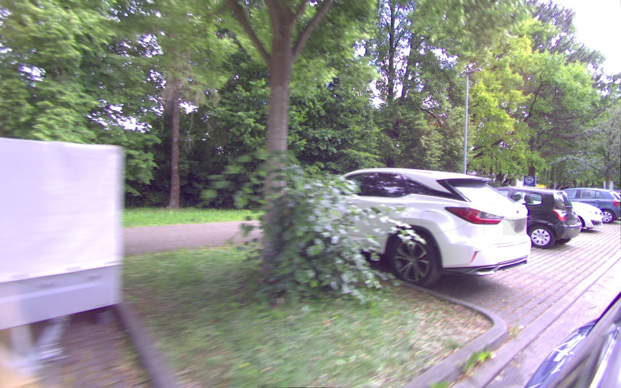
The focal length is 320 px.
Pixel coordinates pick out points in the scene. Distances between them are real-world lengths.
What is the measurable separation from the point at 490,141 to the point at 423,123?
13.3 meters

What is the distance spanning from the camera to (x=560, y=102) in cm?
2541

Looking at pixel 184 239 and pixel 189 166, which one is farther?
pixel 189 166

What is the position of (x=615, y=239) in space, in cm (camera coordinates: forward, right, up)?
(952, 915, -139)

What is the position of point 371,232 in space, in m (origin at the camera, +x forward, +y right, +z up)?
(5.22, 1.05, -0.66)

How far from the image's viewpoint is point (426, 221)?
4.39m

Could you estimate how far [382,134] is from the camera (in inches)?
715

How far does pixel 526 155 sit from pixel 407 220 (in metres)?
24.5

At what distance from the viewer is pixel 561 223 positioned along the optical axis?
7.68 metres

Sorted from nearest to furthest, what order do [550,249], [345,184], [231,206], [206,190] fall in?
[206,190] → [345,184] → [550,249] → [231,206]

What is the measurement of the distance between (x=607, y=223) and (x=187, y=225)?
54.0 feet

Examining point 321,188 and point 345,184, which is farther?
point 345,184

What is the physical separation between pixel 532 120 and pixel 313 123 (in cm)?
2129

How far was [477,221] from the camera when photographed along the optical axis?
4.02 meters

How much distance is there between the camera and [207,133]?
14717 mm

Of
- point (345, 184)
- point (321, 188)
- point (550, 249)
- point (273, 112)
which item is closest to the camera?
point (321, 188)

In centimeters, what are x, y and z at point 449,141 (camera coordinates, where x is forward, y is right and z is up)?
(1810, 807, 267)

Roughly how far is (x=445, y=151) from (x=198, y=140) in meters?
13.7

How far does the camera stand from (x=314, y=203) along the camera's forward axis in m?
3.73

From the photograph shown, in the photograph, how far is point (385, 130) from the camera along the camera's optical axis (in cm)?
1984

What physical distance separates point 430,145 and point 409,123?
3.01m

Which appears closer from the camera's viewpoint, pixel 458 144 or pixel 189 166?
pixel 189 166

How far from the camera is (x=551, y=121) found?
26731 millimetres
